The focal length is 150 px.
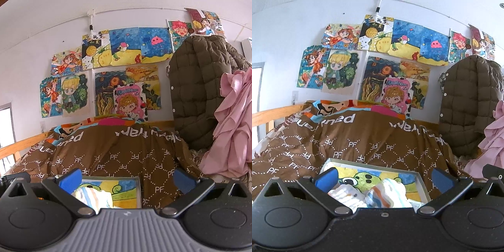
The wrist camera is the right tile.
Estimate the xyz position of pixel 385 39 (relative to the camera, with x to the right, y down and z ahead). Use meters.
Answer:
(0.055, -0.729, 1.060)

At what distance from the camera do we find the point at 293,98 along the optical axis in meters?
1.129

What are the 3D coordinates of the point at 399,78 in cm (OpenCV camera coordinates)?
(16.9, -38.8, 112.7)

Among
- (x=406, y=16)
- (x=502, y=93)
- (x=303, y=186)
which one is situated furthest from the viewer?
(x=406, y=16)

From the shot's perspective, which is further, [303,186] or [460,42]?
[460,42]

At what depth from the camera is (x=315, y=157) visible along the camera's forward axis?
53.1cm

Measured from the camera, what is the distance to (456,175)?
1.784 ft

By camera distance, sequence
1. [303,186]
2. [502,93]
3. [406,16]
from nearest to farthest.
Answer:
1. [303,186]
2. [502,93]
3. [406,16]

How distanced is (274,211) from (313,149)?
57.7 cm

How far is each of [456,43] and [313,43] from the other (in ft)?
4.289

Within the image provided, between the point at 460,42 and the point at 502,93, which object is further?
the point at 460,42

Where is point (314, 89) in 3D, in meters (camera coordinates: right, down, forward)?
(-0.535, -0.308, 1.123)

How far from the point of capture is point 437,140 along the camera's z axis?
77.2cm

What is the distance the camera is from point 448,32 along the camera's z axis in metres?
1.055

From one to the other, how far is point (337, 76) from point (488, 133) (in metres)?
1.122

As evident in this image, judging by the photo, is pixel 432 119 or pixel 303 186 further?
pixel 432 119

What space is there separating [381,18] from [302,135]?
3.716 feet

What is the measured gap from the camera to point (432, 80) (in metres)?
1.141

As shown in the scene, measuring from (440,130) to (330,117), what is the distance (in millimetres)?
689

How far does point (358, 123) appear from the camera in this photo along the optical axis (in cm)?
71.5

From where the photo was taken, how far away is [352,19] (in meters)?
1.013

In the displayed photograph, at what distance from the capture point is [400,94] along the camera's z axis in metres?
1.148

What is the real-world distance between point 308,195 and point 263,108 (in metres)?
1.570
